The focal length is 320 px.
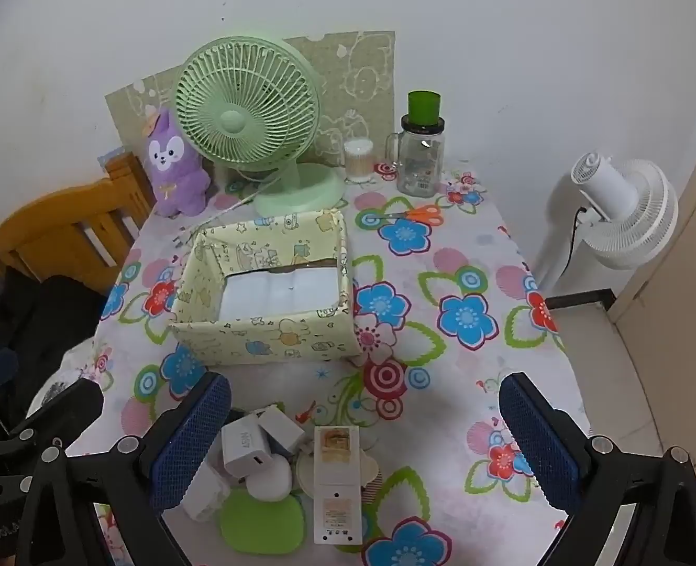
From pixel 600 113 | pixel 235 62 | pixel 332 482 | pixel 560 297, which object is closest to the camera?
pixel 332 482

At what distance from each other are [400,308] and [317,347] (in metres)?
0.131

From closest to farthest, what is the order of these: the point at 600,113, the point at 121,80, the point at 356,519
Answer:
the point at 356,519, the point at 121,80, the point at 600,113

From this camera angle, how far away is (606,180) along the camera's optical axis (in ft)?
1.597

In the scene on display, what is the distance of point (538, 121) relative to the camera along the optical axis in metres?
0.568

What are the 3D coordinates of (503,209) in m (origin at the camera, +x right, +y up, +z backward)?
(0.410, 0.196, -0.768)

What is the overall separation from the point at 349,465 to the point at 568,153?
2.711 ft

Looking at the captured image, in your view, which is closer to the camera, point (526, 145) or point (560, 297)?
point (526, 145)

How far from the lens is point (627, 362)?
0.973m

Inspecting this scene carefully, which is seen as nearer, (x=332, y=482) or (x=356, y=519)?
(x=356, y=519)

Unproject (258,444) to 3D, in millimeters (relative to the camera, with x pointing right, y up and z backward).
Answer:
(-87, -153, -272)

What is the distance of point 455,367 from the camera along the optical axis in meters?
0.351

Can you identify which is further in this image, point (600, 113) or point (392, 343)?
point (600, 113)

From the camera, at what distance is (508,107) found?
1.806ft

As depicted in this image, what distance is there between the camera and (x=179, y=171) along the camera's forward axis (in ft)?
1.735

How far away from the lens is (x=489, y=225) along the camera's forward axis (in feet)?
1.642

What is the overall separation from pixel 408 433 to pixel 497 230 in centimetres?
35.9

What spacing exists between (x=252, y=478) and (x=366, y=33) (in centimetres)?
67.1

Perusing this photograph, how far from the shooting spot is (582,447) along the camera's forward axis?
0.195 feet

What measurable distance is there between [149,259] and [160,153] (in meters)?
0.204

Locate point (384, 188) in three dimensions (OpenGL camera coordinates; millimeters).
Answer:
(68, 178, -586)

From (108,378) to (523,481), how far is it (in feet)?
1.835

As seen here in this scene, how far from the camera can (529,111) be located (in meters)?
0.552
